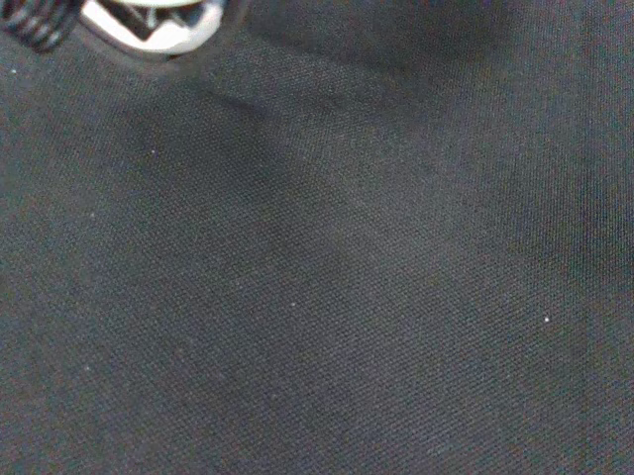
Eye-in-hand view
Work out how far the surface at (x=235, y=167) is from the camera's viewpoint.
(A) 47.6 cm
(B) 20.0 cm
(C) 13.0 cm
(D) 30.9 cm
C
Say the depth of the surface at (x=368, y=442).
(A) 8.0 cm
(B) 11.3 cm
B
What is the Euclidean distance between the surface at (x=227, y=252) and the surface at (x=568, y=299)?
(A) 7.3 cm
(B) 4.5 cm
A
